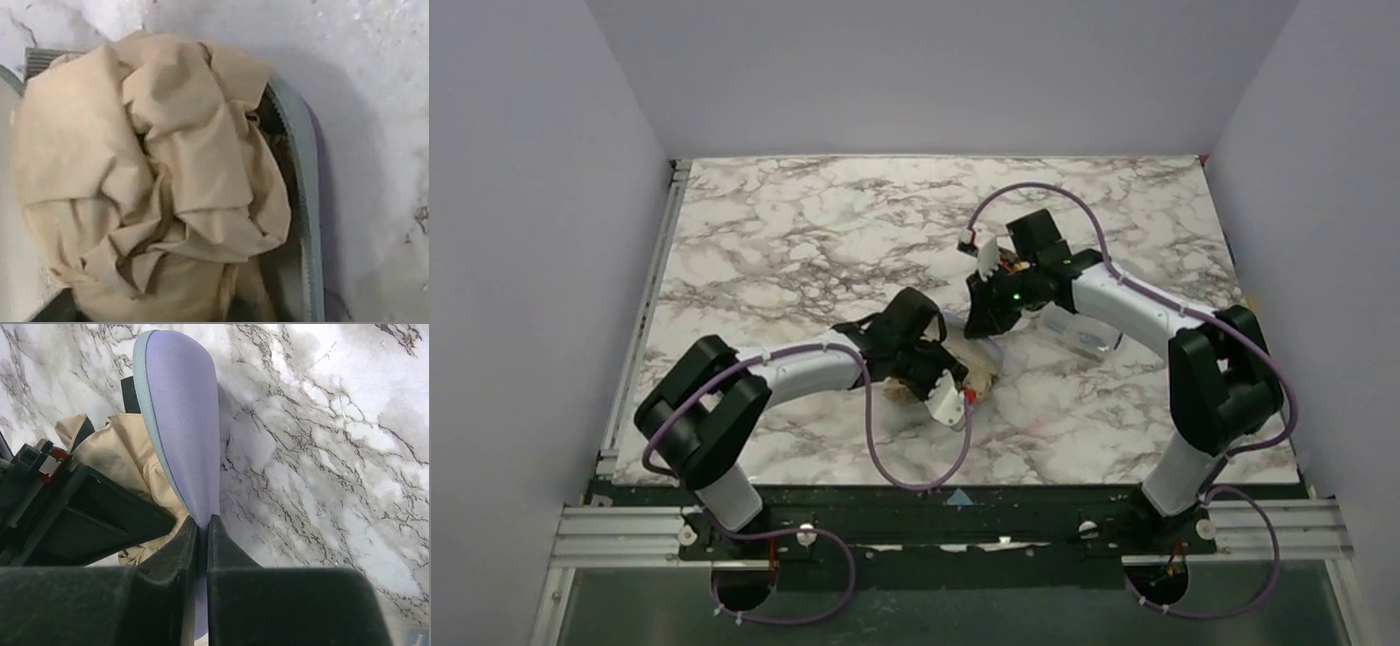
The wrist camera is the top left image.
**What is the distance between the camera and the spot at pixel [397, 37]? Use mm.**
About 146mm.

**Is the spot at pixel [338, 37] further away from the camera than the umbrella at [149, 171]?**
Yes.

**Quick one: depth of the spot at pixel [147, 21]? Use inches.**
About 7.0in.

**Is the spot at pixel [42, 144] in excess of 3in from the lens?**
Yes.

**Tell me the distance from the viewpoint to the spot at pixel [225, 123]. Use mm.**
About 121mm.

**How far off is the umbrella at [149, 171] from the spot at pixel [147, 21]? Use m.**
About 0.074m.

